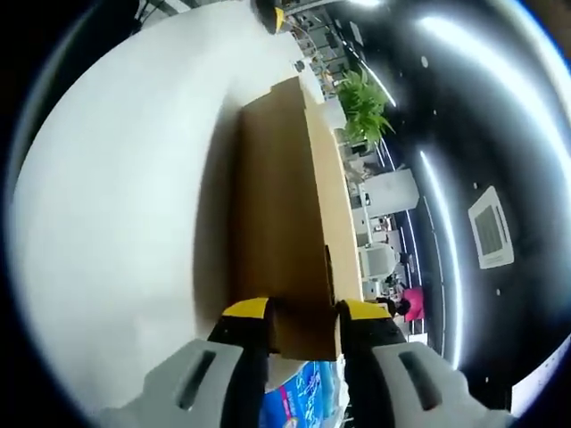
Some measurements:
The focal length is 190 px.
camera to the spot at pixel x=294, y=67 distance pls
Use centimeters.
64.8 cm
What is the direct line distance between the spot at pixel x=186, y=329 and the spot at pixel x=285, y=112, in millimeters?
208 mm
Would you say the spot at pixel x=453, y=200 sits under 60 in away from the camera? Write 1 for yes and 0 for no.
0
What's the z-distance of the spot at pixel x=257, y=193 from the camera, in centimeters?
15.0 cm
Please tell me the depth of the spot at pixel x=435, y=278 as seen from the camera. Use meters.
3.520 m
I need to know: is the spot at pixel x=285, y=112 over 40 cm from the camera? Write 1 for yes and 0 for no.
0
